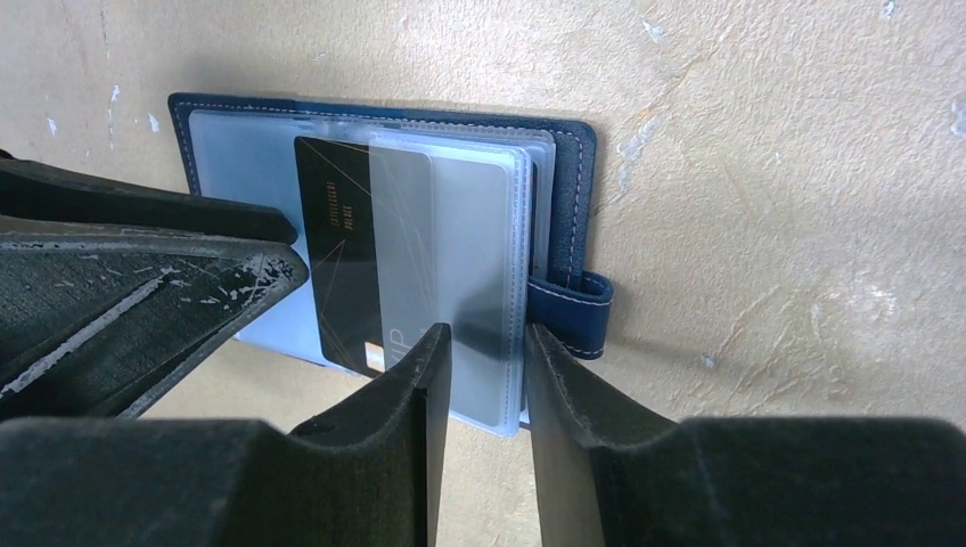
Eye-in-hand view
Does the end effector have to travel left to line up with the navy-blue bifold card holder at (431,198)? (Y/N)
Y
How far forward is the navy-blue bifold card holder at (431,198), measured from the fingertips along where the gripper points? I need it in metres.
about 0.025 m
